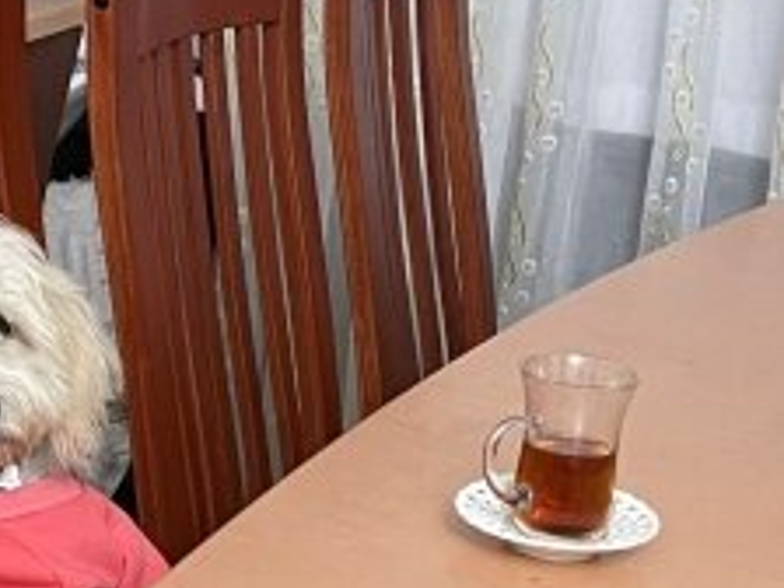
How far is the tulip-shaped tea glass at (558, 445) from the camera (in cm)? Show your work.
Endpoints: (573, 353), (536, 532)
Real span ≈ 9.5 cm
Apparent span = sqrt((573 - 536)^2 + (532 - 353)^2) = 183 px
Focal length ≈ 2200 px
Distance = focal length * real span / apparent span = 2200 * 9.5 / 183 = 114.2 cm
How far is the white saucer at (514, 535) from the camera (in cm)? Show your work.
Endpoints: (453, 512), (661, 528)
Real span ≈ 10.7 cm
Apparent span = sqrt((661 - 453)^2 + (528 - 512)^2) = 209 px
Distance = focal length * real span / apparent span = 2200 * 10.7 / 209 = 112.6 cm
